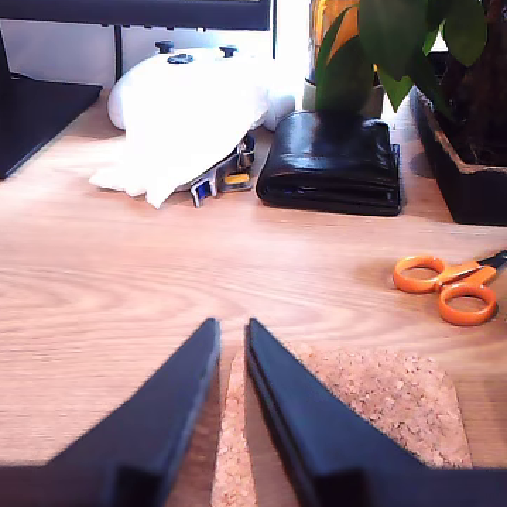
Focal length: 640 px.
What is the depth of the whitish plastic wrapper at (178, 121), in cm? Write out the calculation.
Real size ~ 12.6 cm
Endpoints: (95, 184), (235, 79)
Size in pixels = sqrt((235 - 95)**2 + (184 - 79)**2) = 175 px
Distance = focal length * real size / size in pixels = 640 * 12.6 / 175 = 46.1 cm
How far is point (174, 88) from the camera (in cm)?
47.0
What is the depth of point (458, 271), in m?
0.353
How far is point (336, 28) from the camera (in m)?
0.467
